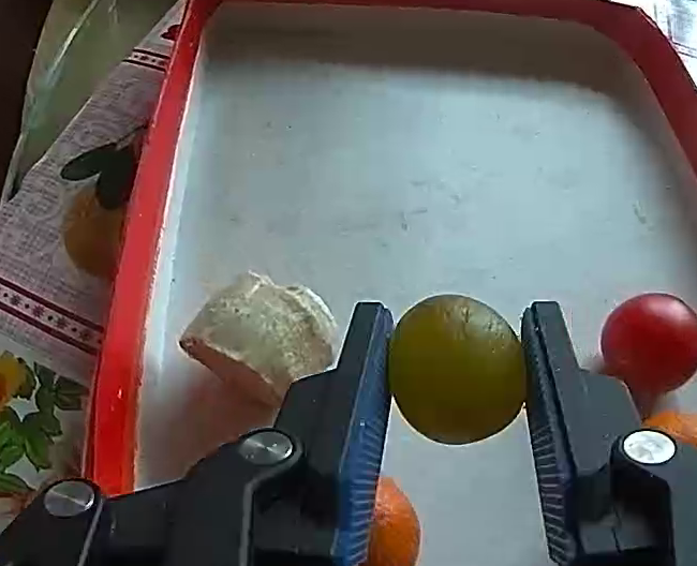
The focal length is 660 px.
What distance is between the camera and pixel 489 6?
273mm

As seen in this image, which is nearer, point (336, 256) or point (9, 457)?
point (9, 457)

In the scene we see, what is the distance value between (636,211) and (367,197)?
4.08 inches

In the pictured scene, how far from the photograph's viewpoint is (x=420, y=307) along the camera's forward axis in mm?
119

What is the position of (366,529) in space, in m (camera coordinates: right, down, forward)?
(0.001, 0.034, 0.086)

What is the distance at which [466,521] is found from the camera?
17.2cm

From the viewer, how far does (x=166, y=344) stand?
0.639 ft

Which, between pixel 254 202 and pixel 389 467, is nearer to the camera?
pixel 389 467

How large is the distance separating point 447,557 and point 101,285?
5.24 inches

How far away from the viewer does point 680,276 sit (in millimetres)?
220

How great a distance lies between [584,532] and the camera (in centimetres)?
7.1

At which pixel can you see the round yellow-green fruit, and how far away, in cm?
(456, 368), 11.1 cm

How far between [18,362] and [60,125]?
10.5 cm

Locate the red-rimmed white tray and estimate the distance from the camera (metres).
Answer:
(145,199), 0.193 metres

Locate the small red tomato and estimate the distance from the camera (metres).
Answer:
(651, 341), 0.177 metres

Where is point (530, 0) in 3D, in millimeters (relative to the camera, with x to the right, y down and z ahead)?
(81, -127, 270)

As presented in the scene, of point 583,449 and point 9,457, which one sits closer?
point 583,449

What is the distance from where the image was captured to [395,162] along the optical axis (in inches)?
9.51

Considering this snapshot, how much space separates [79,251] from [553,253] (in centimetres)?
16.3

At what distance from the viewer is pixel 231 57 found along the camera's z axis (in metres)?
0.264
